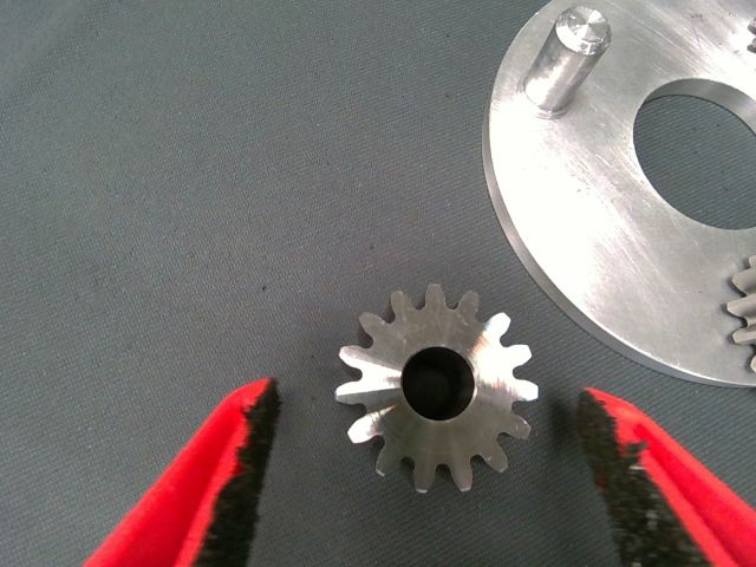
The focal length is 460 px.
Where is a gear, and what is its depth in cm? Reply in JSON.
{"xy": [437, 389], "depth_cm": 10.7}
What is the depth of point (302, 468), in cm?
10.9
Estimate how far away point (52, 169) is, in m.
0.125
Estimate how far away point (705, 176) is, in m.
0.141
